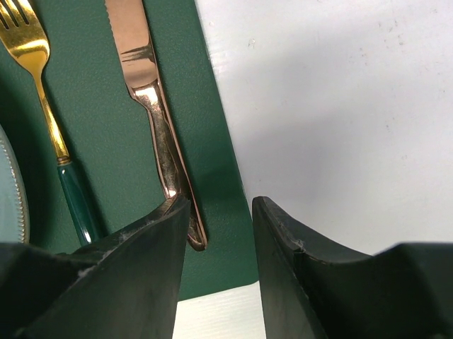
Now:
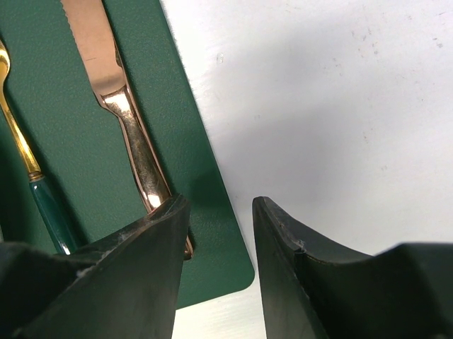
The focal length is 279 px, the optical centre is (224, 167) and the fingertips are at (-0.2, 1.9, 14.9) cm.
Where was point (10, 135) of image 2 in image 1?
[43, 120]
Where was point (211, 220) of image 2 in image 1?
[226, 214]
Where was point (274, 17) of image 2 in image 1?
[306, 7]
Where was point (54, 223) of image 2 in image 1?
[78, 207]
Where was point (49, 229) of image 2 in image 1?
[72, 212]
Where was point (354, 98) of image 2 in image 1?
[378, 88]
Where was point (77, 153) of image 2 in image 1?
[104, 141]
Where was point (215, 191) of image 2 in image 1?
[231, 184]
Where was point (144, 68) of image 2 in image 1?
[175, 65]
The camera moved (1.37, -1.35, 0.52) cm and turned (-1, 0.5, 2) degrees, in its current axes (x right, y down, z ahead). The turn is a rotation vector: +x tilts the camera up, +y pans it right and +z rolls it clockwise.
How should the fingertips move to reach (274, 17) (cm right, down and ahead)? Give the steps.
Match in image 1: (306, 7)
Lens distortion: small
Without the rotation = (306, 7) rotated by (1, -0.5, -2) degrees = (298, -2)
Shift in x = 298 − 274 = 24 px
Pixels from centre = 298 − 224 = 74 px
Depth = (focal length × move right − pixels from centre × move ahead) / shift = (279 × 1.37 − 74 × 0.52) / 24 = (382.23 − 38.48) / 24 = 343.75 / 24 = 14.3 cm
Right of the camera = (x − centre x) × depth / focal length = (274 − 224) × 14.3 / 279 = 2.6 cm
Down from the camera = (y − centre y) × depth / focal length = (17 − 167) × 14.3 / 279 = -7.7 cm
From the fingertips = (right, down, depth) − fingertips = (2.6, -7.7, 14.3) − (-0.2, 1.9, 14.9) = (2.8, -9.6, -0.6) cm
Between the fingers? no
